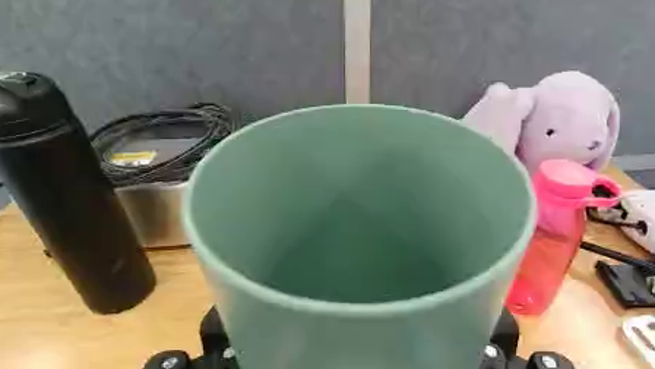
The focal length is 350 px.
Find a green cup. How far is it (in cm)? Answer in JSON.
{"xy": [360, 233], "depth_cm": 12.8}
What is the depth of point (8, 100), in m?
0.268
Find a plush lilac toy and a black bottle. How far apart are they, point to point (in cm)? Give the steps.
Plush lilac toy: pixel (562, 119), depth ≈ 42.4 cm
Black bottle: pixel (35, 142), depth ≈ 28.4 cm
Gap in the image plane ≈ 51.8 cm
Depth gap = 42.4 - 28.4 = 14.0 cm
Distance = √(gap in the image plane² + depth gap²) = √(51.8² + 14.0²) = 53.7 cm
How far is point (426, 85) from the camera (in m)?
0.638
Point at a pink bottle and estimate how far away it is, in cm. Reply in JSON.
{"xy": [562, 182], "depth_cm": 31.0}
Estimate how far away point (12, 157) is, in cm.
28.1
